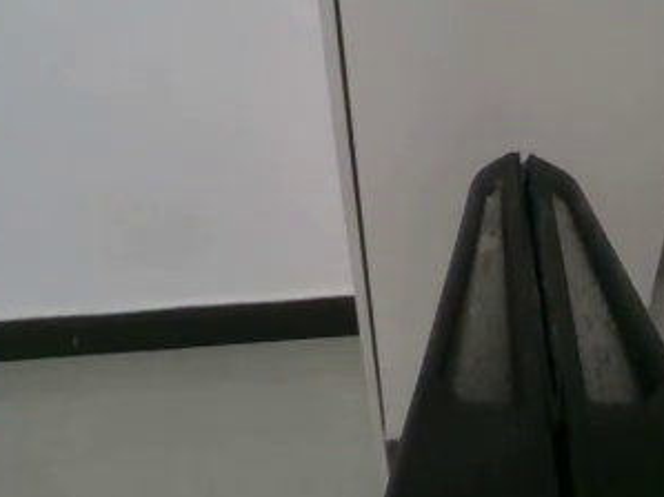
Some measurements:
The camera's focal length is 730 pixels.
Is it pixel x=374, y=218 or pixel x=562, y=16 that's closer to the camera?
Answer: Pixel x=562, y=16.
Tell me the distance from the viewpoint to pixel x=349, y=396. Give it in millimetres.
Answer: 971 mm.
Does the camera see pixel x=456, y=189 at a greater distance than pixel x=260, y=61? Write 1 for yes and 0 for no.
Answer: 0
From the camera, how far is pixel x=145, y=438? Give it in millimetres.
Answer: 974 mm.
